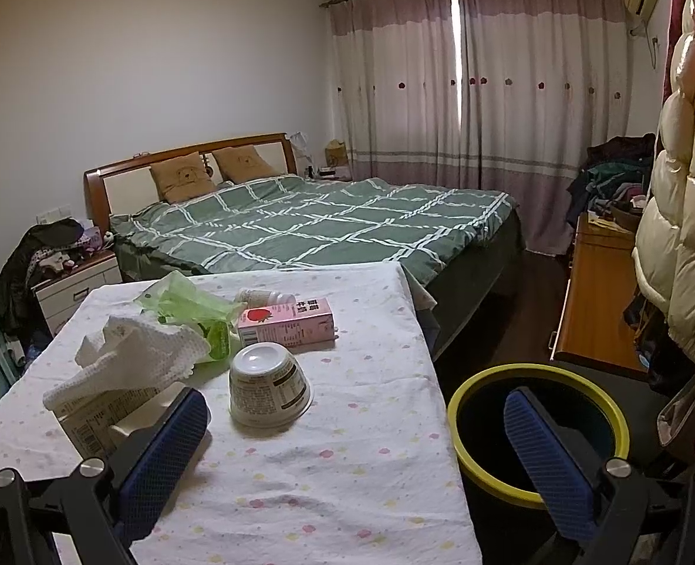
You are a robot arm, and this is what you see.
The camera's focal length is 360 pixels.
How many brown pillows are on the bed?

Two brown pillows

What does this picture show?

A bedroom seen from a gripper, with a cloth-covered table holding used packaging in front, a yellow-rimmed bin beside it, and a bed with a green cover behind.

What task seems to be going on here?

It looks like rubbish is being cleared off the table into the bin.

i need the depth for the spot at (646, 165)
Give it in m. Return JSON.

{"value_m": 1.560}

